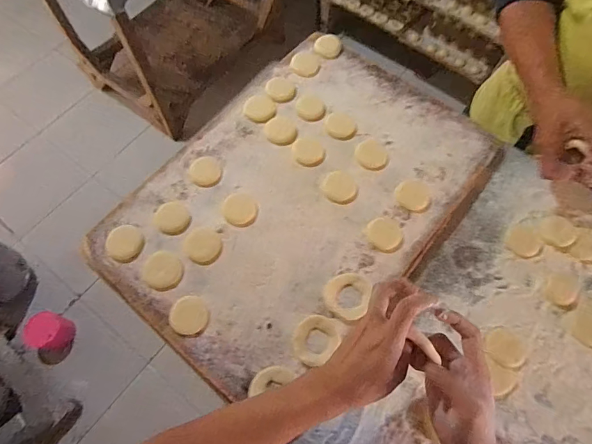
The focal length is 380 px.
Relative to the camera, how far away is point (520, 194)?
65.5 centimetres

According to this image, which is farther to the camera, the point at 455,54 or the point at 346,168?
the point at 455,54

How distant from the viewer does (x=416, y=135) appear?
68.1 centimetres

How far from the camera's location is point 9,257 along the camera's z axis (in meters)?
1.382

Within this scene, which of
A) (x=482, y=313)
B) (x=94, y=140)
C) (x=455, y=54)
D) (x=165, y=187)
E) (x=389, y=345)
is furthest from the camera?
(x=94, y=140)

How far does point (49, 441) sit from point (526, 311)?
1.509 meters

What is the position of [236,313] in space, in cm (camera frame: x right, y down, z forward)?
(-8.8, 13.5, 55.7)

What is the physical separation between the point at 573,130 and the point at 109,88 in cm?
211.8

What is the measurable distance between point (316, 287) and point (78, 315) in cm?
127.8

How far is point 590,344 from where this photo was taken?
1.820ft

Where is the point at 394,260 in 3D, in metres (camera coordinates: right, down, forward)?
(0.152, 0.060, 0.585)

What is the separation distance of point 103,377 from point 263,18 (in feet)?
6.018

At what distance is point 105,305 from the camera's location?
1.480 meters

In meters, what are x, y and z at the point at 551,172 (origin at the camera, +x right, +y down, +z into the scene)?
(0.396, -0.077, 0.588)

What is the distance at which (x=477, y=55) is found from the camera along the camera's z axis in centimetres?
165.5

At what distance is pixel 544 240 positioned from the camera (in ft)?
2.009

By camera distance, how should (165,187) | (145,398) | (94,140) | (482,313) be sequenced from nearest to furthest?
(482,313) → (165,187) → (145,398) → (94,140)

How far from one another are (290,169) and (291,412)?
38.5cm

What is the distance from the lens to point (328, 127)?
0.682 meters

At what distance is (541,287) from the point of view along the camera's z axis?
588 millimetres

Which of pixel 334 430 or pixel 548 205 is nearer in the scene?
pixel 334 430

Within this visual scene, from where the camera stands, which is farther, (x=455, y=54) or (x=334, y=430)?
(x=455, y=54)

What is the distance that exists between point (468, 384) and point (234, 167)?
0.465m
